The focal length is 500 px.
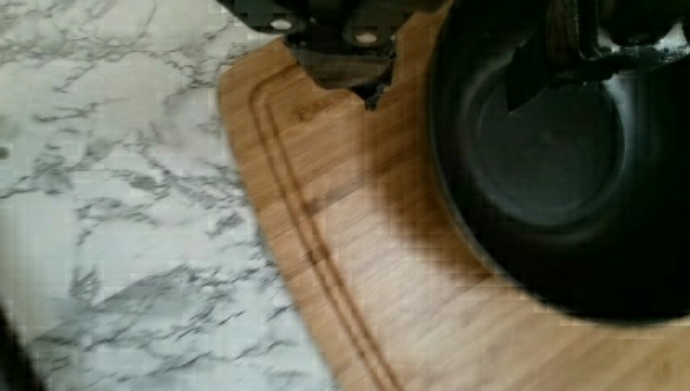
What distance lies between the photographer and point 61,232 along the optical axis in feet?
0.824

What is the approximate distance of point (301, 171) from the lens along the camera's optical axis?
249 millimetres

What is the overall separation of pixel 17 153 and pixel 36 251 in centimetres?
5.0

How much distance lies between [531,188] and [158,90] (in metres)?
0.201

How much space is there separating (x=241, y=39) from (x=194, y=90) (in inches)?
1.46

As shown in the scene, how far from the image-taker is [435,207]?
10.11 inches

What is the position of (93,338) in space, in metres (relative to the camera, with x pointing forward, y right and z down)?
(0.249, -0.128, 0.073)

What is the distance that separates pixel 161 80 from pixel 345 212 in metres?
0.119

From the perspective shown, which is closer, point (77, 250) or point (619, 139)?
point (77, 250)

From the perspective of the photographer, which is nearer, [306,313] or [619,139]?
[306,313]

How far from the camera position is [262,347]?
25.8 cm

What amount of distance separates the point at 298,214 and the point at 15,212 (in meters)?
0.140

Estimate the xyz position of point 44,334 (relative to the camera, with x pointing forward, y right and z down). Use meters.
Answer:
(0.246, -0.151, 0.071)

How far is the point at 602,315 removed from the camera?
0.199 metres

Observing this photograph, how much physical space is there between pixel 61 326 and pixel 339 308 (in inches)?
5.39

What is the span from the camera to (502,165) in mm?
261

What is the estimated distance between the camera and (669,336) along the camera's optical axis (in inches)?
10.62

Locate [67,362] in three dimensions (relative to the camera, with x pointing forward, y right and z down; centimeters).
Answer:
(24.7, -14.0, 8.4)

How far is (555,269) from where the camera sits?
240mm

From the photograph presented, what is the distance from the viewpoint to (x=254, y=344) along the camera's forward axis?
258mm
